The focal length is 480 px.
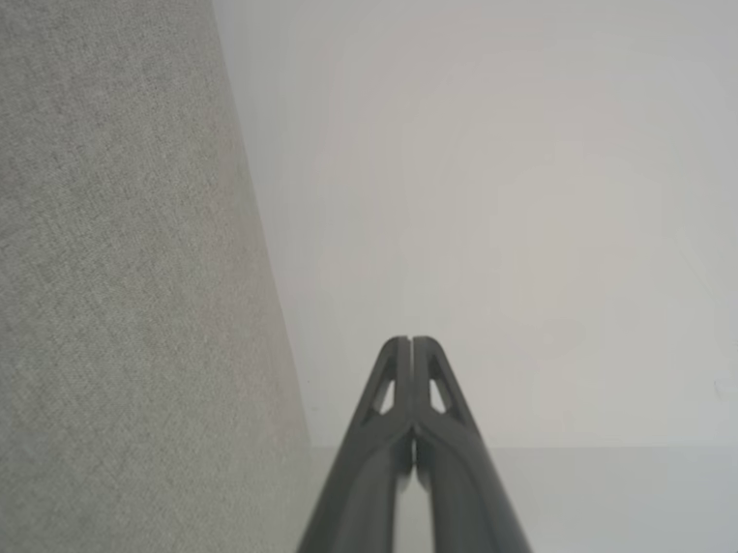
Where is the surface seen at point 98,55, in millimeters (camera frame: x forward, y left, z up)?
(203, 112, 92)

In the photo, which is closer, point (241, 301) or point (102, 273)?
point (102, 273)

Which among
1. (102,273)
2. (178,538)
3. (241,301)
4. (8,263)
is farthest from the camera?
(241,301)

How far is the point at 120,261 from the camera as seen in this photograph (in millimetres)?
213

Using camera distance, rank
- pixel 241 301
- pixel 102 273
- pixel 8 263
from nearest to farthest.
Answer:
pixel 8 263, pixel 102 273, pixel 241 301

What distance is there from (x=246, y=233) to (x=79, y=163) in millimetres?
169

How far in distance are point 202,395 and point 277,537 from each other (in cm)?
19.7

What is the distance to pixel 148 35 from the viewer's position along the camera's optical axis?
0.242 m

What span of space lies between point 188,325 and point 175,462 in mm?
71

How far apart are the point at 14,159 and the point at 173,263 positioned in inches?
3.86

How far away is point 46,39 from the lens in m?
0.177

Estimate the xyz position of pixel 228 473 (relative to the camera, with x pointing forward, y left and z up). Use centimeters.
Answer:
(31.3, 8.9, -12.6)

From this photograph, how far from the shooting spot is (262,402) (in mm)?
379

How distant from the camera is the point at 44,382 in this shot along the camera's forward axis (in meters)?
0.173

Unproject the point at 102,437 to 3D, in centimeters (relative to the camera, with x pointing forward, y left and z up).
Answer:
(20.1, 10.8, -6.5)

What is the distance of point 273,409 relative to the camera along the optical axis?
1.324ft

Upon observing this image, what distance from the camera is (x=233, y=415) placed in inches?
12.68

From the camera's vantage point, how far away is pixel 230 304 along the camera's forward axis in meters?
0.323

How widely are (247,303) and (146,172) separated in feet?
0.450

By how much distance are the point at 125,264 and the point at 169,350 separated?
0.054 meters

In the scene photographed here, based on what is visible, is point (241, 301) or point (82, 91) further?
point (241, 301)

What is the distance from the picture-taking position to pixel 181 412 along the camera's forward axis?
0.257 metres

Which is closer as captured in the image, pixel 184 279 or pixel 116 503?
pixel 116 503
